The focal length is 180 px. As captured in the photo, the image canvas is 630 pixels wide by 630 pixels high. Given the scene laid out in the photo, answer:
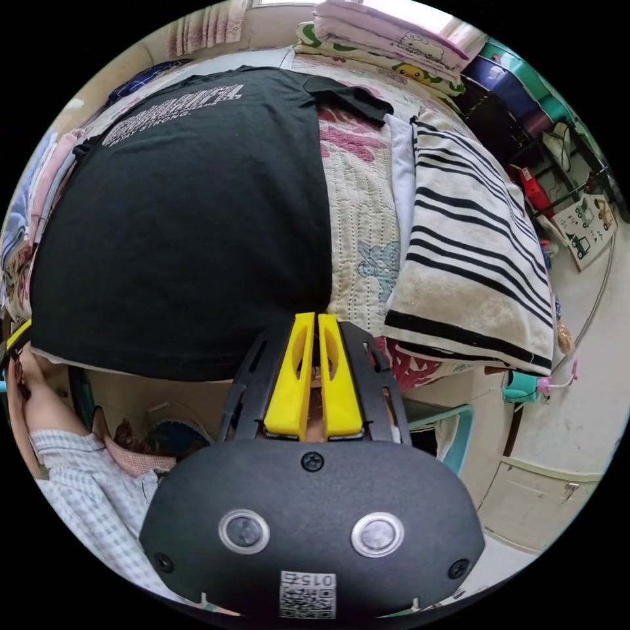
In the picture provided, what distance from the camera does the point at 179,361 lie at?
13.6 cm

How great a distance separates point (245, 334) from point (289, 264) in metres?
0.074

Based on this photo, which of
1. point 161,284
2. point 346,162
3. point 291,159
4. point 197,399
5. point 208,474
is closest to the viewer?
point 208,474

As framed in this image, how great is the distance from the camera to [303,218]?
0.553ft

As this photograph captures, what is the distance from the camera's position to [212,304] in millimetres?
146

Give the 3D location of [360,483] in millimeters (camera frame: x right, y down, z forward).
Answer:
(13, 45, 39)

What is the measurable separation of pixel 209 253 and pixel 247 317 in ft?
0.220

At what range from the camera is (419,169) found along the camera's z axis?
171 millimetres

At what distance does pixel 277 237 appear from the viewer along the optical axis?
15.9 centimetres

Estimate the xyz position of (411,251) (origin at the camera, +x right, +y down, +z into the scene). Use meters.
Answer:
(0.093, -0.066, 0.156)

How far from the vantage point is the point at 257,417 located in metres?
0.062

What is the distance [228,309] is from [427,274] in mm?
182

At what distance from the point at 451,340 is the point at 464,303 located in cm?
4.0

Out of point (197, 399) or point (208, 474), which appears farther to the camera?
point (197, 399)

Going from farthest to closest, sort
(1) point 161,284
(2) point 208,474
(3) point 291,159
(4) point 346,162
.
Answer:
(4) point 346,162, (3) point 291,159, (1) point 161,284, (2) point 208,474

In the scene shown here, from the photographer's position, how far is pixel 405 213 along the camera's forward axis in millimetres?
194

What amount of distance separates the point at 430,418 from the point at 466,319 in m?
0.439

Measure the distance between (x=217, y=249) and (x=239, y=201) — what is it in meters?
0.052

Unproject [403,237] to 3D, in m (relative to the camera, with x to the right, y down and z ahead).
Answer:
(0.104, -0.097, 0.190)

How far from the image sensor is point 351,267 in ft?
0.637

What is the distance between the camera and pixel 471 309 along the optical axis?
14.6 cm

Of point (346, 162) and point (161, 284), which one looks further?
point (346, 162)

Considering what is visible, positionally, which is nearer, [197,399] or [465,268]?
[465,268]
